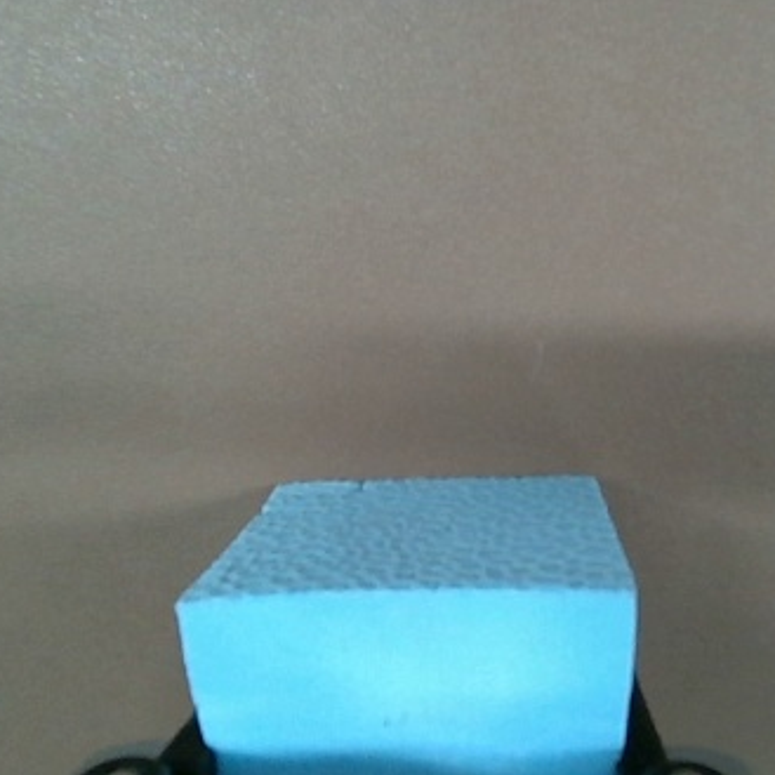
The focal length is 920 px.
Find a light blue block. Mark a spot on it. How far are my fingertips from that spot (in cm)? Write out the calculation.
Where the fingertips would meet: at (440, 698), depth ≈ 16.4 cm
Light blue block: at (408, 646), depth ≈ 11.9 cm
Forward = object depth − fingertip depth = 11.9 − 16.4 = -4.5 cm
Right of the fingertips ≈ -0.1 cm
Down from the fingertips ≈ -2.3 cm
Total distance = √(forward² + right² + down²) = √((-4.5)² + (-0.1)² + (-2.3)²) = 5.1 cm
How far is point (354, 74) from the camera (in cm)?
16.2
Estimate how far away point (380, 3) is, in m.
0.161
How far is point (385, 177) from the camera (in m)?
0.165
